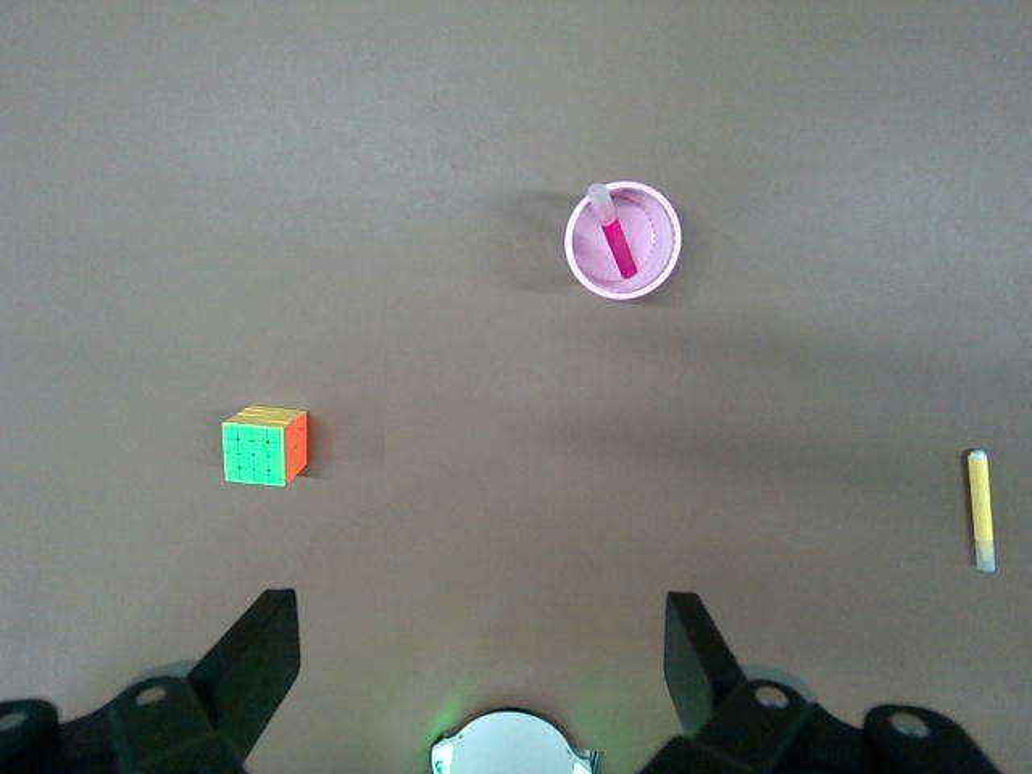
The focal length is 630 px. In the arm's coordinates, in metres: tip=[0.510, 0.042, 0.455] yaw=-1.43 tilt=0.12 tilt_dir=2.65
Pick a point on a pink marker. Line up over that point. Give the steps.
Pink marker: at (613, 247)
Spot straight below the gripper: (543, 370)
Offset right in the picture ≈ 0.064 m
Offset up in the picture ≈ 0.113 m
Picture right, in the arm's axes = (cos(yaw), sin(yaw)) = (cos(-1.43), sin(-1.43)) = (0.140, -0.990)
Picture up, in the arm's axes = (-sin(yaw), cos(yaw)) = (0.990, 0.140)
Move = offset right * picture right + offset up * picture up = 0.064 * (0.140, -0.990) + 0.113 * (0.990, 0.140) = (0.121, -0.048) m
Target = tip + move = (0.510, 0.042) + (0.121, -0.048) = (0.631, -0.006) m
Length of the move = sqrt(0.121^2 + (-0.048)^2) = 0.130 m
Lined up before the move (within 0.02 m)? 0.130 >= 0.02, so no
